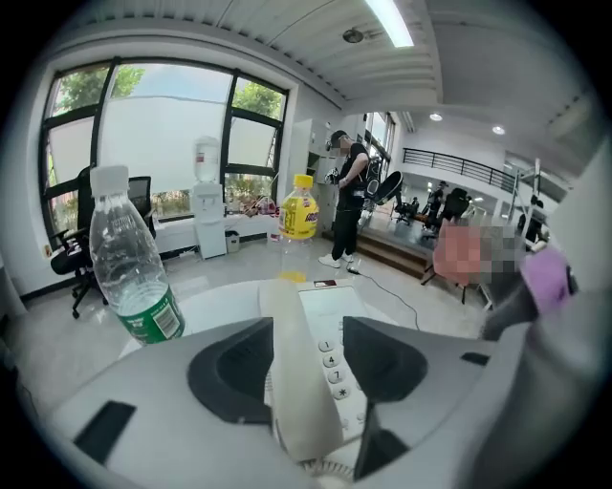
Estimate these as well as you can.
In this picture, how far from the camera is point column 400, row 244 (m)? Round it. 2.25 m
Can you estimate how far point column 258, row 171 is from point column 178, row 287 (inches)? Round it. 78 in
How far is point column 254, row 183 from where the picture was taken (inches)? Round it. 87 in
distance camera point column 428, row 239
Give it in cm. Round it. 271 cm
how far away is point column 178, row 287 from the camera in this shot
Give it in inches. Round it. 41 in
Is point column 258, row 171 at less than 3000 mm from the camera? yes
